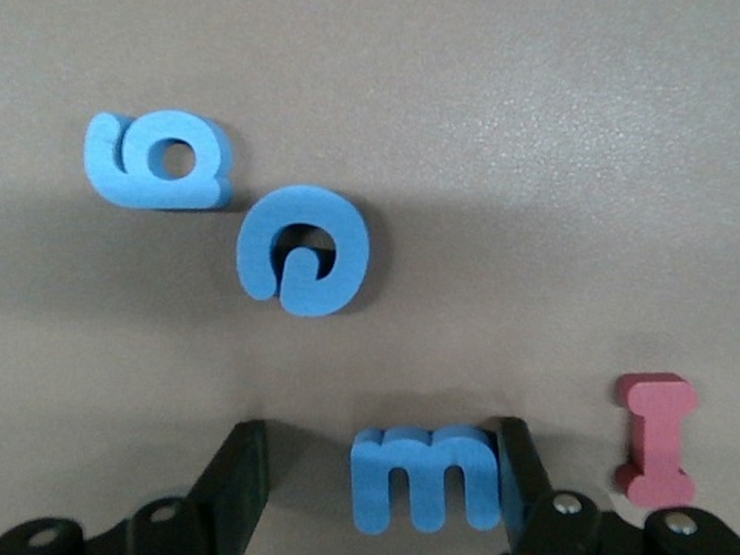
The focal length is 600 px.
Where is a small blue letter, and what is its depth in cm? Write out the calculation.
Position in the image: (123, 146)
Edge pixels: (85, 160), (231, 160)
Size in pixels = 231 - 85 = 146 px
Actual size ≈ 3.4 cm
Distance = focal length * actual size / size in pixels = 600 * 3.4 / 146 = 14.0 cm
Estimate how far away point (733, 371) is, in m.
0.151
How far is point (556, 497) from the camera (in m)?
0.114
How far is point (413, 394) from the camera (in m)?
0.151
